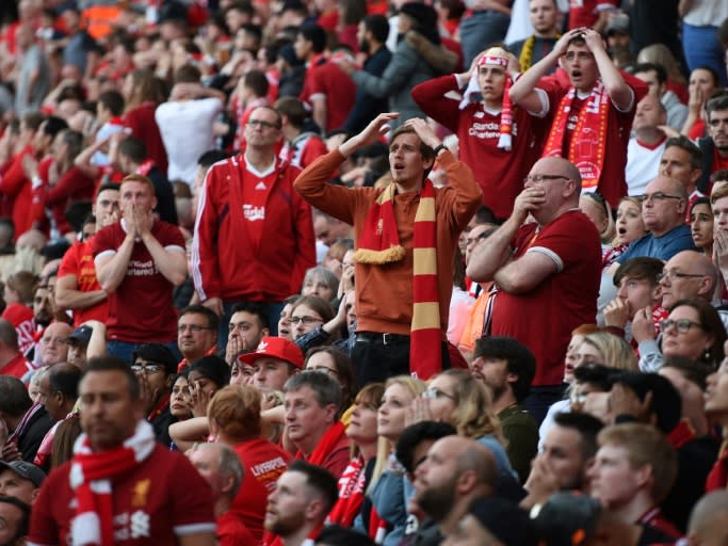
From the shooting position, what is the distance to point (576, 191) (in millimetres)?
19694

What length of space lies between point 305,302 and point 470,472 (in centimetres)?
894

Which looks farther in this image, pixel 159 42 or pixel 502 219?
pixel 159 42

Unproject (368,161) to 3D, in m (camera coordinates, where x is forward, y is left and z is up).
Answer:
(30.88, -0.04, 1.00)

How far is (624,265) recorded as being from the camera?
20789 mm

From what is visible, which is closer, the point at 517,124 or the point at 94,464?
the point at 94,464

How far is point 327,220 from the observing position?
29.2 meters

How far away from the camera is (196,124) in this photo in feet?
112

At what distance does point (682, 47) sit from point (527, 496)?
64.9 feet

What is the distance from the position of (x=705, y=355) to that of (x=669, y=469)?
143 inches

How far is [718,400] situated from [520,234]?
583cm

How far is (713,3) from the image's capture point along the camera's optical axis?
32.1 metres

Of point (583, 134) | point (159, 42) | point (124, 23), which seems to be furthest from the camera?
point (124, 23)

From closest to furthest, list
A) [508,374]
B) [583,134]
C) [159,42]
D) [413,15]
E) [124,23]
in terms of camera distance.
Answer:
[508,374] < [583,134] < [413,15] < [159,42] < [124,23]

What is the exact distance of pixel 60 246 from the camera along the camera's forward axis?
1300 inches

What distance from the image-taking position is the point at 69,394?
23334 millimetres

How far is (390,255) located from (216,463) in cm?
311

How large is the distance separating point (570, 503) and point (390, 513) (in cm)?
252

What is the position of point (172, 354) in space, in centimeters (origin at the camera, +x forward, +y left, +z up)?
(2357, 131, -56)

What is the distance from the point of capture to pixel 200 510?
45.3ft

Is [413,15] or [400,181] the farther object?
[413,15]

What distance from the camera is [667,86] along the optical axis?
3104 centimetres

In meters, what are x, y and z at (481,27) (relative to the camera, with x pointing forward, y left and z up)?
(34.19, -1.16, 2.43)
